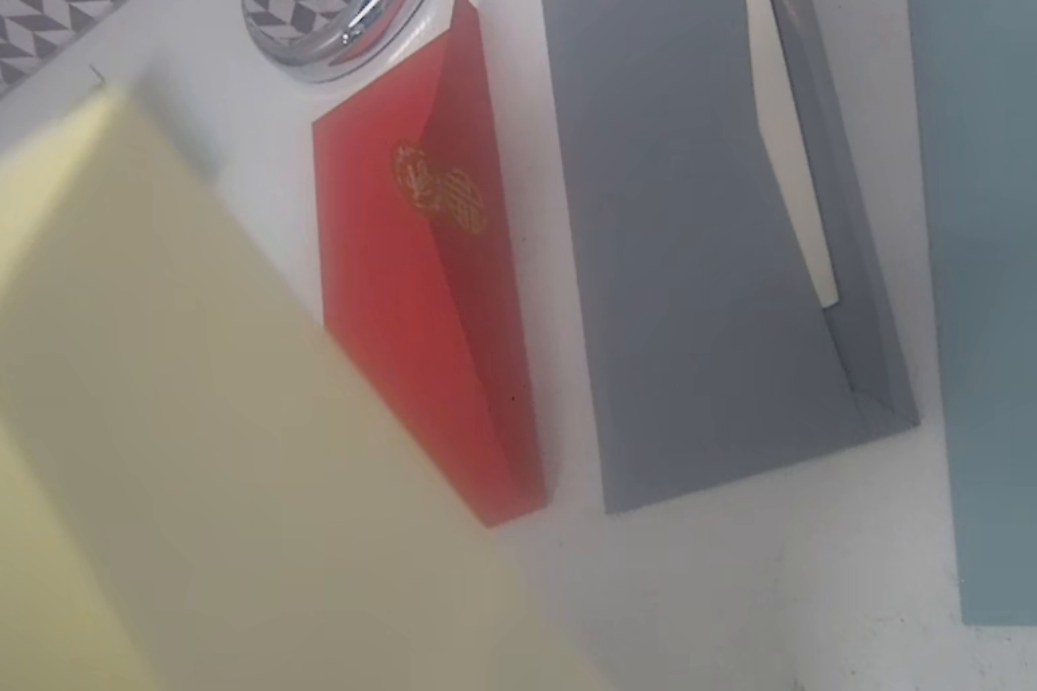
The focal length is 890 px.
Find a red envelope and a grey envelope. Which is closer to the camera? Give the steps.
Red envelope: pixel (411, 189), depth: about 34.9 cm
Grey envelope: pixel (742, 380), depth: about 29.6 cm
Depths: 29.6 < 34.9
Closer: grey envelope
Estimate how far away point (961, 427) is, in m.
0.255
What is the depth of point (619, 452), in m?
0.316
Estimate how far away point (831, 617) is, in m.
0.263
